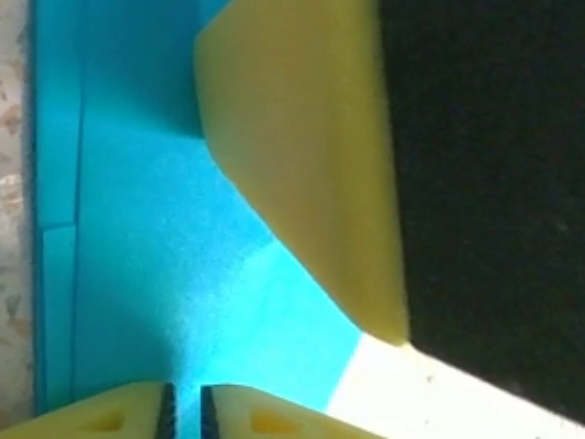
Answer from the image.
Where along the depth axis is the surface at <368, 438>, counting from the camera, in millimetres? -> The surface at <368, 438> sits about 78 millimetres away.
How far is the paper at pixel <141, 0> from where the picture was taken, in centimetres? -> Maybe 8.6 centimetres.
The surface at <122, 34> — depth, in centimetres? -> About 8.5 centimetres.
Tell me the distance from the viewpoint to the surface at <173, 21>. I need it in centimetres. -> Depth: 9.0 centimetres.
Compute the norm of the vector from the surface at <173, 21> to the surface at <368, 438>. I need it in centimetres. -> ~5.3 centimetres
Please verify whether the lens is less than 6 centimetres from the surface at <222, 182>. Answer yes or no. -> no
